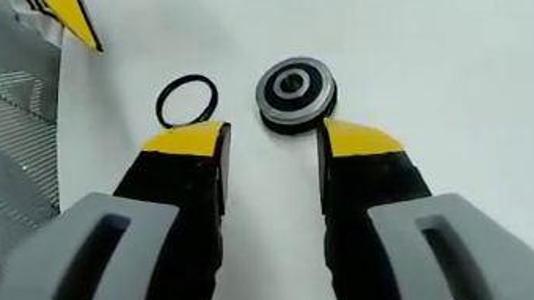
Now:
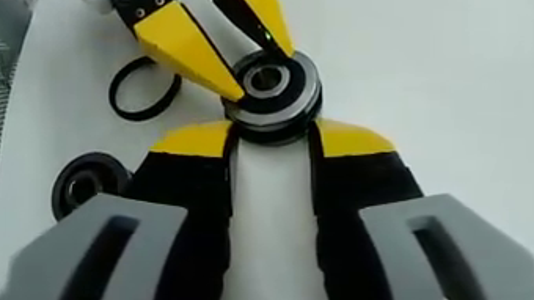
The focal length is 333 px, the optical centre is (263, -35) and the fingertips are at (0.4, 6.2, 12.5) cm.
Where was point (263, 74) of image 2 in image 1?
[288, 79]
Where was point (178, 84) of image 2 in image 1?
[215, 96]
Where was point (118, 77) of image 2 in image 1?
[163, 95]
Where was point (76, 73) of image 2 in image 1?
[118, 94]
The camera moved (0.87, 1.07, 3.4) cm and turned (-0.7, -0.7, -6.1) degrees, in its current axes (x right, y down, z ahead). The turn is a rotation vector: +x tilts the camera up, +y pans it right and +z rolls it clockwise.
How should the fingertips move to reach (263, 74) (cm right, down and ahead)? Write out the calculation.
Match in image 1: (288, 79)
Lens distortion: too large to triangulate
Depth by eye ≈ 13.1 cm
Right of the camera ≈ 0.0 cm
Down from the camera ≈ 4.5 cm
From the fingertips = (right, down, depth) - fingertips = (0.0, 4.5, 13.1) - (0.4, 6.2, 12.5) = (-0.4, -1.7, 0.6) cm
If I closed now, would that point be between the fingertips? maybe
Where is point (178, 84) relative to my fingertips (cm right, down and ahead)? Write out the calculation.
Match in image 1: (215, 96)
Lens distortion: too large to triangulate
Depth by eye ≈ 15.9 cm
Right of the camera ≈ -4.4 cm
Down from the camera ≈ 6.1 cm
From the fingertips = (right, down, depth) - fingertips = (-4.4, 6.1, 15.9) - (0.4, 6.2, 12.5) = (-4.8, -0.1, 3.4) cm
If I closed now, would that point be between the fingertips? no
